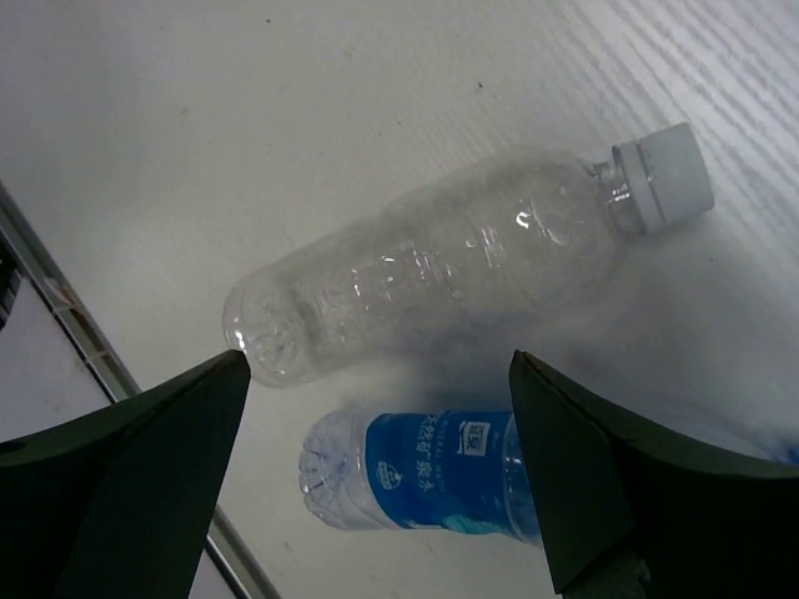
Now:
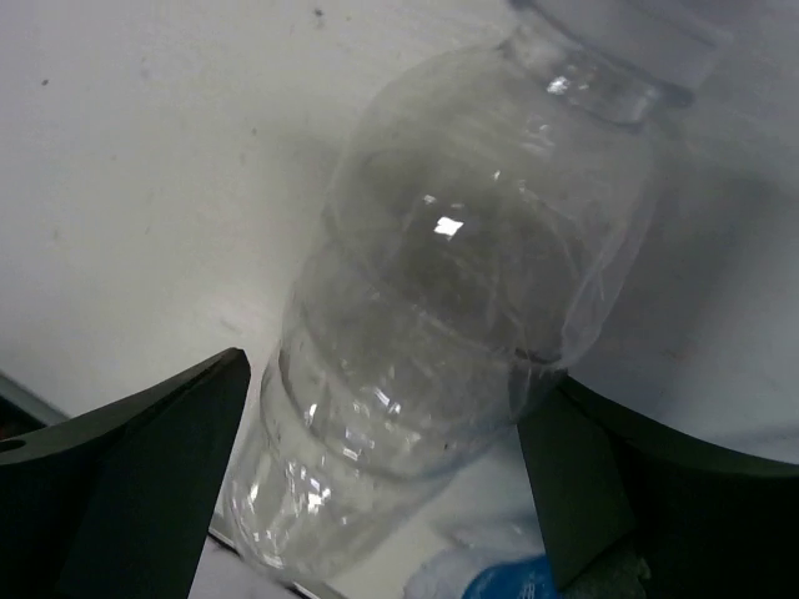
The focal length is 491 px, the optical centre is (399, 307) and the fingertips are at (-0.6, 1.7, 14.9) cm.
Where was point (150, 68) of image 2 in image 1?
[354, 53]
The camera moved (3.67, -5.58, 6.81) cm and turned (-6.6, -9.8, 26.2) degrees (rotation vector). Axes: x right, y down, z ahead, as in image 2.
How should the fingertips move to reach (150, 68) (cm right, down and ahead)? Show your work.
Same point in image 1: (354, 53)
Lens distortion: small
Without the rotation = (354, 53) rotated by (6.6, 9.8, -26.2) degrees = (310, 15)
Shift in x = 310 − 150 = 160 px
Pixels from centre = 310 − 399 = -89 px
Depth = (focal length × move right − pixels from centre × move ahead) / shift = (491 × 3.67 − (-89) × 6.81) / 160 = (1801.97 − (-606.09)) / 160 = 2408.06 / 160 = 15.1 cm
Right of the camera ≈ -7.8 cm
Down from the camera ≈ -7.5 cm
Offset = (right, down, depth) − fingertips = (-7.8, -7.5, 15.1) − (-0.6, 1.7, 14.9) = (-7.2, -9.2, 0.2) cm
Between the fingers? no
